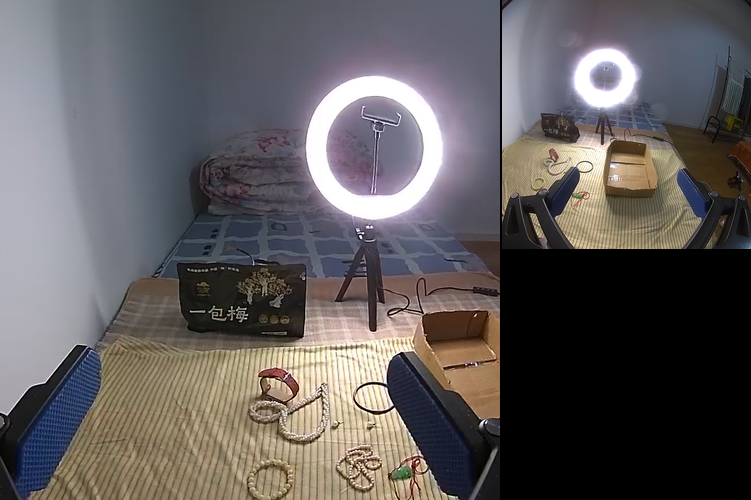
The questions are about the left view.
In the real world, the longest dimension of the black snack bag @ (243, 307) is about 24 cm.
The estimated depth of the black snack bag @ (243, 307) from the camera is 64 cm.
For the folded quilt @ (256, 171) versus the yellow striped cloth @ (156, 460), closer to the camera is the yellow striped cloth.
